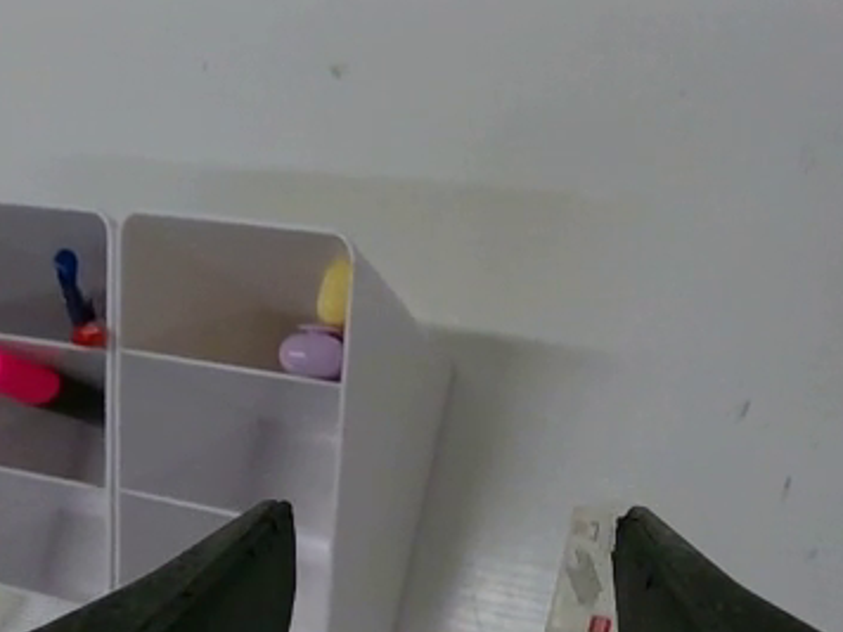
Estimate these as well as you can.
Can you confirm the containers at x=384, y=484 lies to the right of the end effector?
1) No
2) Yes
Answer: 1
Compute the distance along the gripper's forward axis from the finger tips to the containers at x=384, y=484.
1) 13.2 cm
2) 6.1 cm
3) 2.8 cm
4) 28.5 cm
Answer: 1
